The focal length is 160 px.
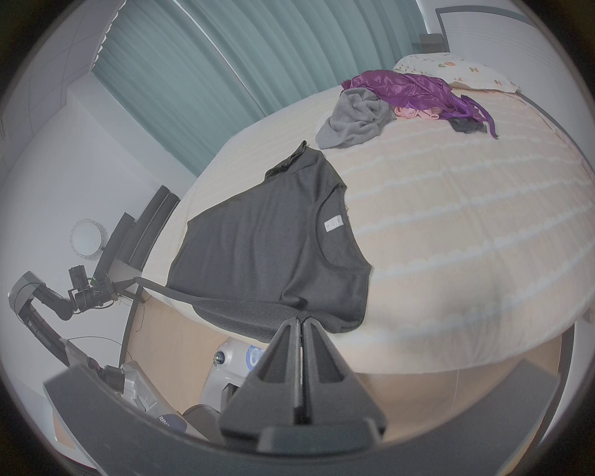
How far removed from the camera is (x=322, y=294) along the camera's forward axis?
0.216 meters

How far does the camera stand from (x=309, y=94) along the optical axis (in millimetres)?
1144

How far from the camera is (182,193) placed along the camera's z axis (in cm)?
212.9

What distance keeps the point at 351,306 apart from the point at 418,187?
22.4 centimetres

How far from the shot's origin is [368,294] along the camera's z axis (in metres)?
0.190

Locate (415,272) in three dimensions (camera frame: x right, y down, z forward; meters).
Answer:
(0.150, 0.043, 0.172)

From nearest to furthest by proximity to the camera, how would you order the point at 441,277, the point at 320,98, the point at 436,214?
the point at 441,277 < the point at 436,214 < the point at 320,98

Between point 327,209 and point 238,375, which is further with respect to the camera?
point 238,375

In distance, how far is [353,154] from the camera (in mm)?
346

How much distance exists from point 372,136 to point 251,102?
5.126 ft

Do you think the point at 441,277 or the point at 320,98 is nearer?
the point at 441,277

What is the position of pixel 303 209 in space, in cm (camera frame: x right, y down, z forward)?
(1.2, -5.8, 31.8)

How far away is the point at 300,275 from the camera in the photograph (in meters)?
0.242

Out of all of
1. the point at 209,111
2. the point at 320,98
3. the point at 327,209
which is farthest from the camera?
the point at 209,111

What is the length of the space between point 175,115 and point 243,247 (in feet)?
7.629

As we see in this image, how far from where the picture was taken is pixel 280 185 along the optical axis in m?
0.407

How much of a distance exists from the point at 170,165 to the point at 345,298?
2.907 m

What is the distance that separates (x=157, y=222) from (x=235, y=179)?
6.568ft

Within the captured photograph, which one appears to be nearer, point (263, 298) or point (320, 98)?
point (263, 298)

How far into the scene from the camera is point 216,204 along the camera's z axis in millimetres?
540

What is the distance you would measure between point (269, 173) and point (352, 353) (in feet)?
1.509

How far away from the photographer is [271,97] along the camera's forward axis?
47.43 inches

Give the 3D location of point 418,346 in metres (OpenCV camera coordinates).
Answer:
(0.136, 0.122, 0.131)
